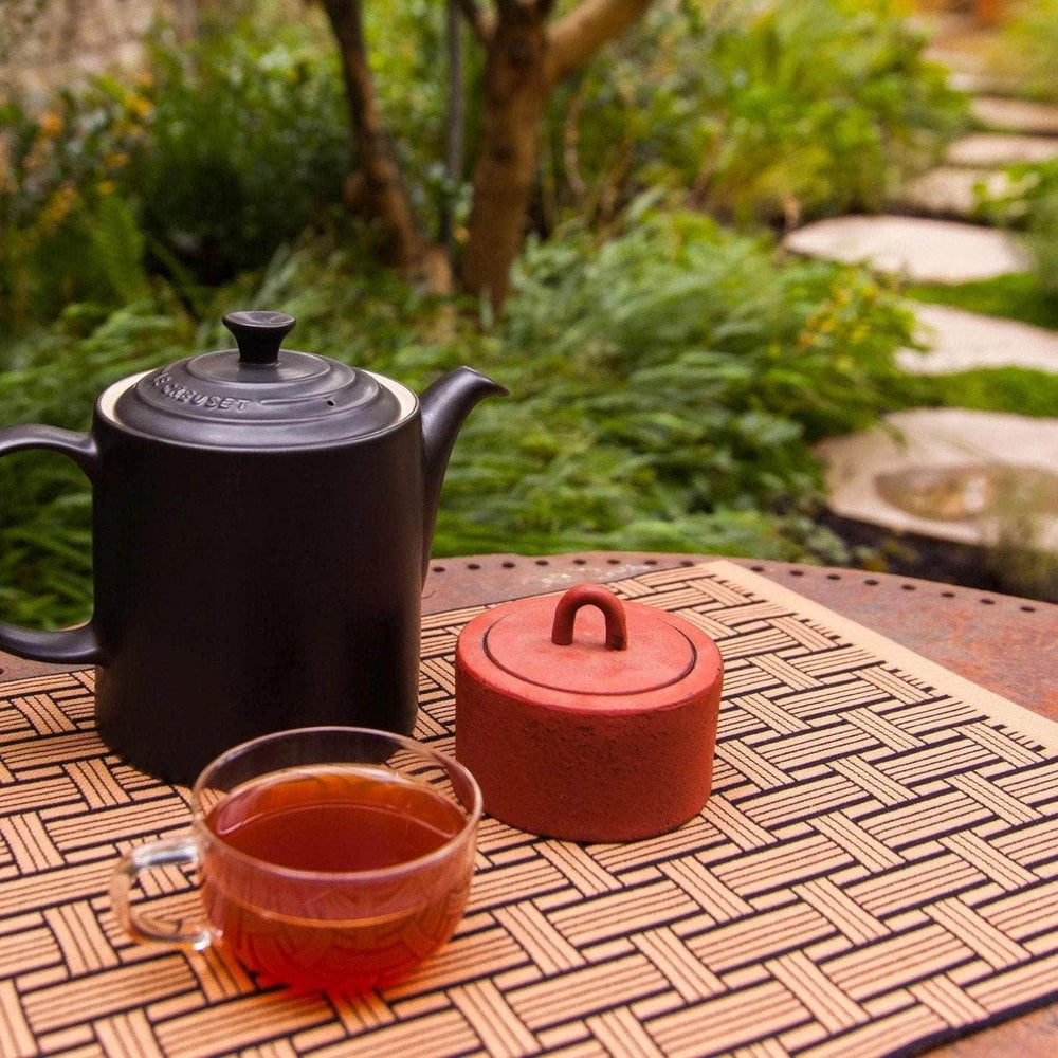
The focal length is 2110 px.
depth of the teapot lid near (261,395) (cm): 72.9
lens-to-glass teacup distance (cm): 68.6
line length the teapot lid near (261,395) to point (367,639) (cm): 9.4
